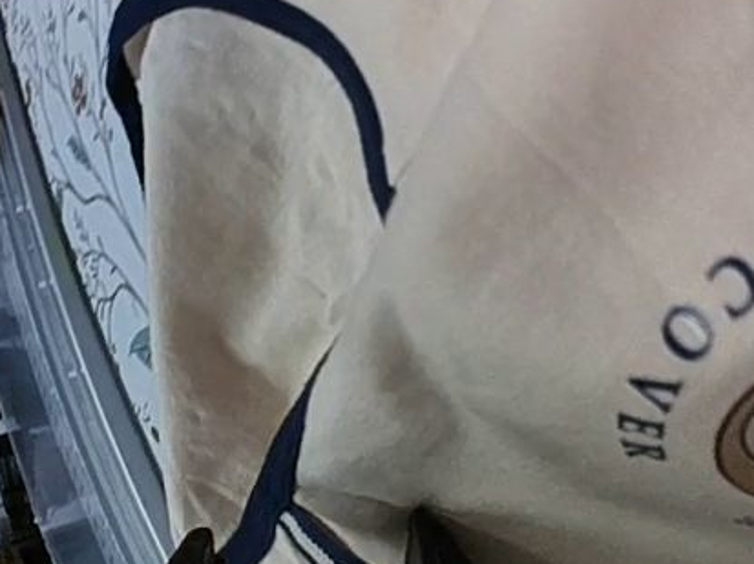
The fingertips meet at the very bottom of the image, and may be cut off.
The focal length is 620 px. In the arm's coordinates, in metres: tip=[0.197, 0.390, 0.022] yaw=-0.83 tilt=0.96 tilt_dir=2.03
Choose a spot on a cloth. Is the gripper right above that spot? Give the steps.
Cloth: pixel (599, 345)
Where the gripper would land: (354, 532)
Offset right in the image ≈ 0.042 m
Offset up in the image ≈ 0.049 m
Image right, in the arm's axes = (cos(yaw), sin(yaw)) = (cos(-0.83), sin(-0.83)) = (0.675, -0.738)
Image up, in the arm's axes = (-sin(yaw), cos(yaw)) = (0.738, 0.675)
Move = offset right * image right + offset up * image up = 0.042 * (0.675, -0.738) + 0.049 * (0.738, 0.675) = (0.065, 0.002) m
Goal = tip + move = (0.197, 0.390) + (0.065, 0.002) = (0.262, 0.392) m
Distance to move = sqrt(0.065^2 + 0.002^2) = 0.065 m
Lined up (within 0.02 m)? 0.065 >= 0.02, so no
